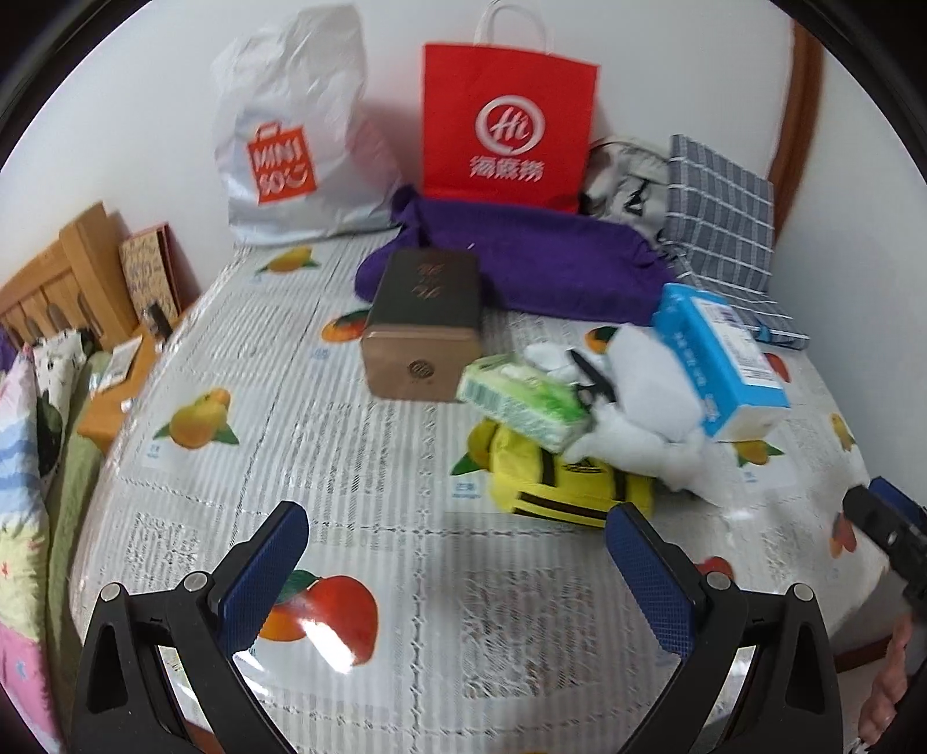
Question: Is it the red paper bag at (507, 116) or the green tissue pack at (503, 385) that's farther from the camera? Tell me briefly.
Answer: Farther: the red paper bag

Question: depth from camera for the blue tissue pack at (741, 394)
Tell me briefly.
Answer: Roughly 8.5 inches from the viewpoint.

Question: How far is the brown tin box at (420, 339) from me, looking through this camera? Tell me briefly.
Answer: Close to 8.7 inches.

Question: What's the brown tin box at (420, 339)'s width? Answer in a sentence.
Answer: It measures about 2.9 inches.

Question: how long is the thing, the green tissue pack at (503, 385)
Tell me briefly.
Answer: Roughly 3.2 inches.

